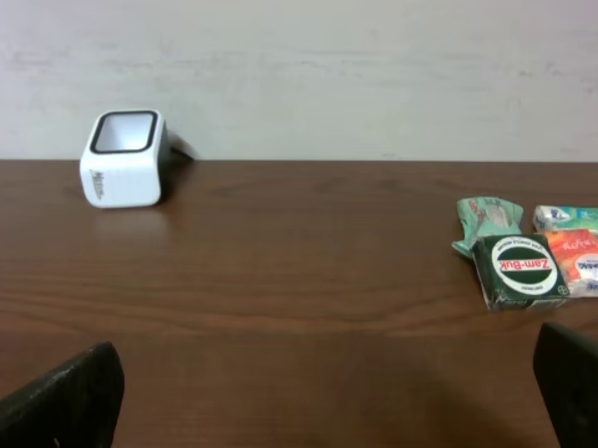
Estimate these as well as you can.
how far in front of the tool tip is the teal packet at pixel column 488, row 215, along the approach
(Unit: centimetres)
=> 31.2 cm
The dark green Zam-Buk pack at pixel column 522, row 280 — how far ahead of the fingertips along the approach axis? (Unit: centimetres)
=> 21.5 cm
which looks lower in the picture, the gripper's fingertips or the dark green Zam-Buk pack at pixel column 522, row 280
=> the gripper's fingertips
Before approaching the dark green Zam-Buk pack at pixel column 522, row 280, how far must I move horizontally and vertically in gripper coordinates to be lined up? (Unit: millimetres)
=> right by 169 mm / down by 112 mm
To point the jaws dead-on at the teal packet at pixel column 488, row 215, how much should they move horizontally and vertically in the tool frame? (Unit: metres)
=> right by 0.175 m / down by 0.096 m
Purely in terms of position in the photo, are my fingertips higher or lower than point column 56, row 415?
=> higher
